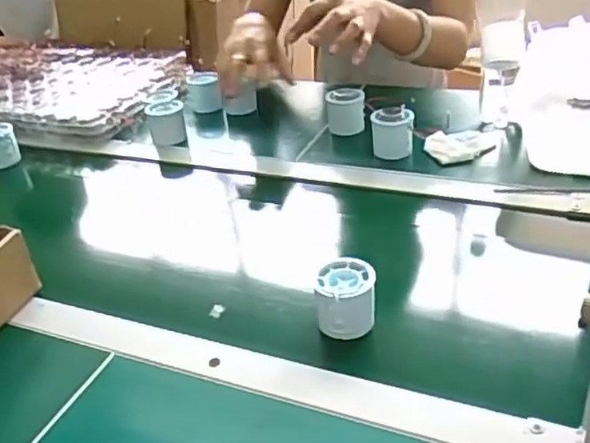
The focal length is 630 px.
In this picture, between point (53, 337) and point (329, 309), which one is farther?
point (53, 337)

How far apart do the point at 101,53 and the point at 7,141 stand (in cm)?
38.2

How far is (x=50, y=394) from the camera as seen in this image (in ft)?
1.960

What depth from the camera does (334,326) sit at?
1.815 ft

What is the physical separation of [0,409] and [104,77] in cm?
73.1

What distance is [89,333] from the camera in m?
0.600

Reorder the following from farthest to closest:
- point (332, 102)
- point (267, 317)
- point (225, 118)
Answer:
1. point (225, 118)
2. point (332, 102)
3. point (267, 317)

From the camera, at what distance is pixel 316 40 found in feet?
2.266

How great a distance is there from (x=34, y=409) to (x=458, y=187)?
1.762ft

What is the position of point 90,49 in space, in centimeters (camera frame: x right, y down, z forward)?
(-41.6, -35.1, 128.5)

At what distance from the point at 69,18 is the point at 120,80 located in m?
0.358

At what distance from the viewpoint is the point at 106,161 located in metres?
1.054

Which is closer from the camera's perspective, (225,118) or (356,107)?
(356,107)

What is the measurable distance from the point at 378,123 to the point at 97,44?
73.4 centimetres

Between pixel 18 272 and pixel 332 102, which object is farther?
pixel 332 102

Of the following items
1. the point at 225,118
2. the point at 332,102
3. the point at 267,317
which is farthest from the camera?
the point at 225,118

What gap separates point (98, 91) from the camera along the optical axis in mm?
1102

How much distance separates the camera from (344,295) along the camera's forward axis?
54.5cm

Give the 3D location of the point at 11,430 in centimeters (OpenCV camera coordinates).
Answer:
(-25.8, 19.0, 57.4)

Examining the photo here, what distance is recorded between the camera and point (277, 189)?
1029mm

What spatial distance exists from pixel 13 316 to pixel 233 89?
0.421 meters

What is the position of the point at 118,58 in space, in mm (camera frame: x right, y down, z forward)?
(-342, -316, 1226)

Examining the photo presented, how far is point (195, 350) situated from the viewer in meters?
0.563
